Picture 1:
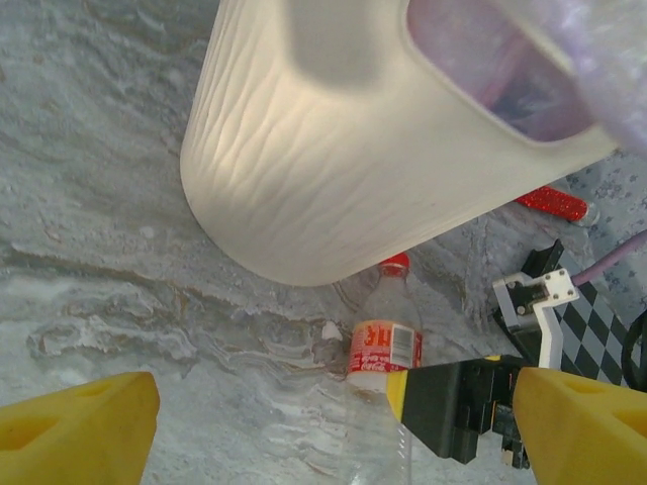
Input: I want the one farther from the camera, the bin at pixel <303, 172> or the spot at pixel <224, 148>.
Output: spot at pixel <224, 148>
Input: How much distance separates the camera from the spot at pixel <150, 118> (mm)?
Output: 356
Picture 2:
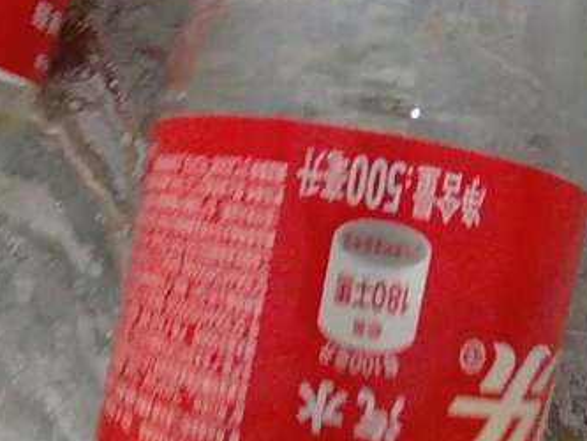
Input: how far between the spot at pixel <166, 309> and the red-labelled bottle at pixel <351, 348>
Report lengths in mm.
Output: 23
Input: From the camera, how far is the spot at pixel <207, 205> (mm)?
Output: 79
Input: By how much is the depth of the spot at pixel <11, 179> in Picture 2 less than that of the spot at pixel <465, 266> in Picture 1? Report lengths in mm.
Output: 344
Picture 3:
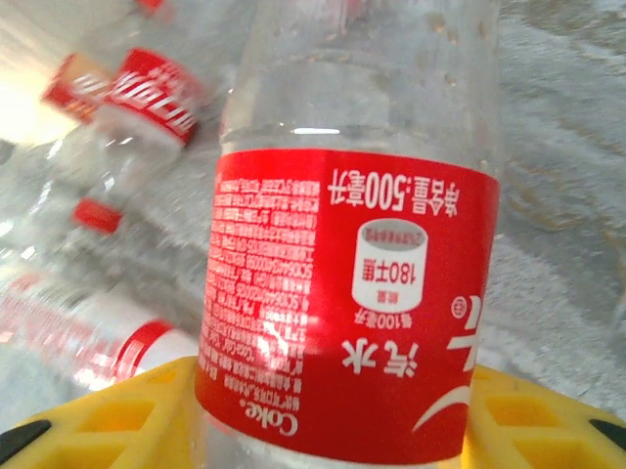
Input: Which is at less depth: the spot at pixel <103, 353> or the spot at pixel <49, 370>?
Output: spot at pixel <103, 353>
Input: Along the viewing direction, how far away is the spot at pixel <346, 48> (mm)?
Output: 72
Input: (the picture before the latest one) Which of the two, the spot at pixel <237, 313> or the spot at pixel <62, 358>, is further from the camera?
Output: spot at pixel <62, 358>
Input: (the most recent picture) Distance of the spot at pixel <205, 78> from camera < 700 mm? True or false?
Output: True.
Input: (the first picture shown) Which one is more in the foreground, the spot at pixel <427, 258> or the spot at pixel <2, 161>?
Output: spot at pixel <2, 161>
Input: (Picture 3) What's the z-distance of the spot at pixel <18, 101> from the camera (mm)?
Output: 314
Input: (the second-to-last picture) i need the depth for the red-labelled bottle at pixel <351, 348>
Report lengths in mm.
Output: 71
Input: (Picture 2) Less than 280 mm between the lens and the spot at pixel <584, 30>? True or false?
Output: True.
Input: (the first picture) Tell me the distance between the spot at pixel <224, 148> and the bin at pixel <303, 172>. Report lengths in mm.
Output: 66
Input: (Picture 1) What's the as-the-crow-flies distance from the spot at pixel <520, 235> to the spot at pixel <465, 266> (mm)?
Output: 160
